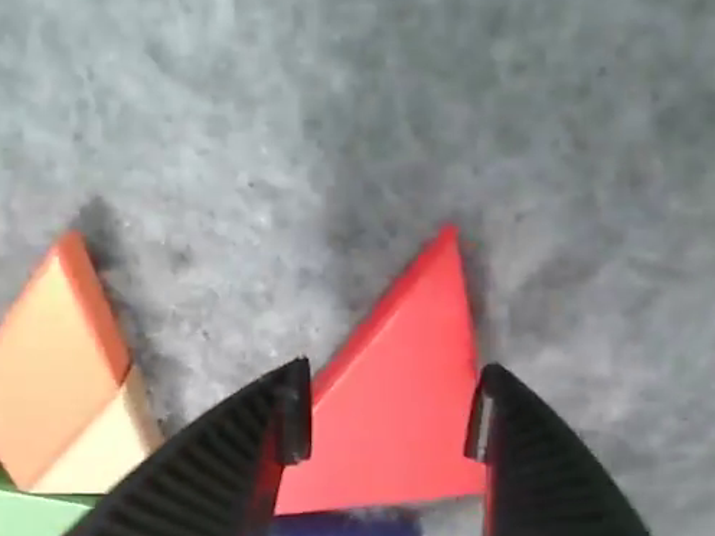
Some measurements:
The distance of the carpet at pixel 581,105 from pixel 327,216 is about 4.5 centimeters.
The distance of pixel 656,107 from the red triangle at pixel 414,352 is about 5.7 centimeters.
The distance of pixel 694,420 from pixel 410,284 is about 7.0 centimeters.
The distance of pixel 309,159 from pixel 430,363 is about 4.5 centimeters.
The camera's distance to the red triangle at pixel 414,352 is greater than its distance to the carpet at pixel 581,105 by 2.1 centimeters.
Pixel 694,420 lies at roughly 13.8 centimeters from the camera.
From the look of it, pixel 309,159 is 10.9 centimeters from the camera.
Pixel 656,107 appears at a camera distance of 10.1 centimeters.
